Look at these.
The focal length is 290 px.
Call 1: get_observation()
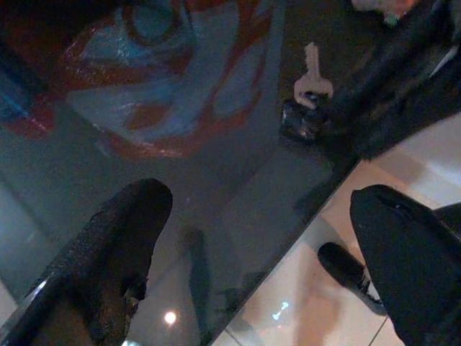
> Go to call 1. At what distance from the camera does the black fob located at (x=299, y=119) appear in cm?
around 15.5 cm
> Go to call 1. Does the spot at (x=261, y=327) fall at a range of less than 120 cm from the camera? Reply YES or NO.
YES
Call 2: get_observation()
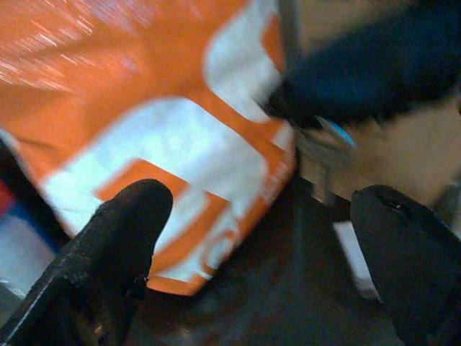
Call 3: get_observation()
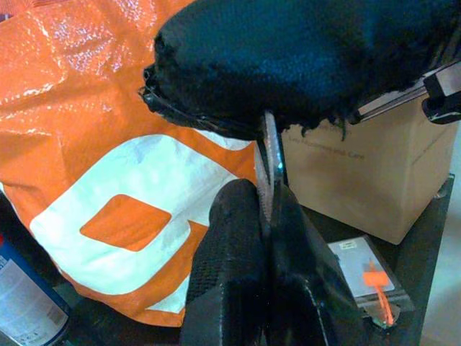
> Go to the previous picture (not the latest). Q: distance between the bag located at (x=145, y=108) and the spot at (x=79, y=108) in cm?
around 5.0 cm
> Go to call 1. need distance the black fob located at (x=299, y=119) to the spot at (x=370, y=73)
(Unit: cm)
around 4.1 cm
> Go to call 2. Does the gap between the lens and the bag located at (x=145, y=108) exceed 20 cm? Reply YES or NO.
YES
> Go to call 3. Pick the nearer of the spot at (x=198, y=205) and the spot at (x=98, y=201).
the spot at (x=98, y=201)
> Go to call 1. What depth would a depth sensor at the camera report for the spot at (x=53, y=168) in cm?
around 17.9 cm
